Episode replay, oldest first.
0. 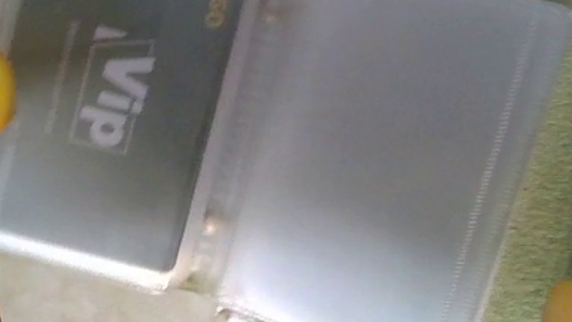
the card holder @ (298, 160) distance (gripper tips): 2.4 in
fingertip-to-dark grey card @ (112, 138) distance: 2.8 in
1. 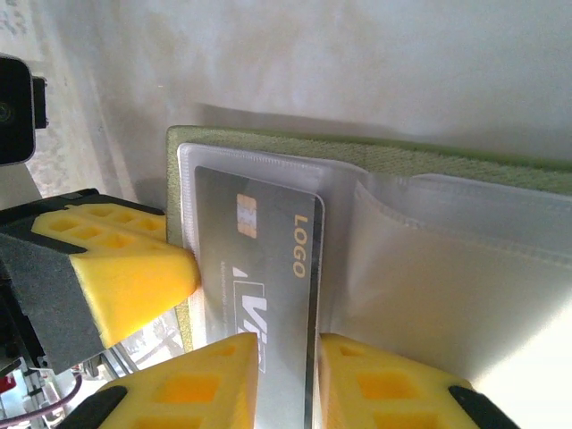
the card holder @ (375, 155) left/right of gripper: right
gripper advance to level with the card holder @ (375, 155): 0.4 in
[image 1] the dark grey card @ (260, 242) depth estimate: 4.2 in
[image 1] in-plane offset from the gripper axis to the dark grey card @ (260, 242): 0.3 in to the left; 0.8 in up
